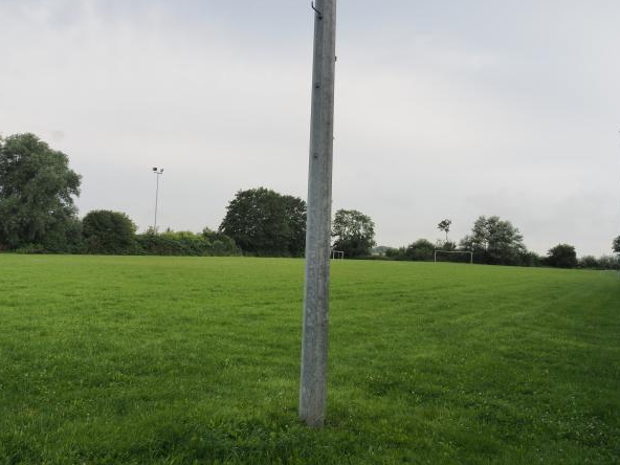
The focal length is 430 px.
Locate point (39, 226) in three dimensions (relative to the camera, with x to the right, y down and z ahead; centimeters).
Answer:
(-3800, -79, 6103)

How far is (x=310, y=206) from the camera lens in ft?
14.1

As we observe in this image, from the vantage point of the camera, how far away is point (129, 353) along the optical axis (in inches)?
275

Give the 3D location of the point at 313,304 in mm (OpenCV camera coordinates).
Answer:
(35, 695, 4199)

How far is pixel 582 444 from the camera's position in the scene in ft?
14.4

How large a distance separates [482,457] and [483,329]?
7.28 m

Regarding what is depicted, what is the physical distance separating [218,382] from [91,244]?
70.3 meters

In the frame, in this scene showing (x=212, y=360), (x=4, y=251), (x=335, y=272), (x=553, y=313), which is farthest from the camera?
(x=4, y=251)

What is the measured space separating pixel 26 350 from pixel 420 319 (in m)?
8.87

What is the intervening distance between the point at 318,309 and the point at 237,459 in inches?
57.5

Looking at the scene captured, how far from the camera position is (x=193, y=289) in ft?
54.2

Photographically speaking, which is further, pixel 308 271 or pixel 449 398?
pixel 449 398

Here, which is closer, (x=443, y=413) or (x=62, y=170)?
(x=443, y=413)

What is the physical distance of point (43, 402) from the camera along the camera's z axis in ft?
15.7

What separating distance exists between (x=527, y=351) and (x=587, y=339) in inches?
101

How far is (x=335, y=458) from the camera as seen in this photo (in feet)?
12.2

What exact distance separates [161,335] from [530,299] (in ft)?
50.5

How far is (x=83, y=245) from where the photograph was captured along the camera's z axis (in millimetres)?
66897

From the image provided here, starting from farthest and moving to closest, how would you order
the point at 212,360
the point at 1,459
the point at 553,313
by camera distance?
1. the point at 553,313
2. the point at 212,360
3. the point at 1,459

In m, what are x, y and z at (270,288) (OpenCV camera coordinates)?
(-1.62, 2.32, 17.94)

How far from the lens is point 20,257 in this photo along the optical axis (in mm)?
41817

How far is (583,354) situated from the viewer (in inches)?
333

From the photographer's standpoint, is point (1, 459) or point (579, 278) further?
point (579, 278)
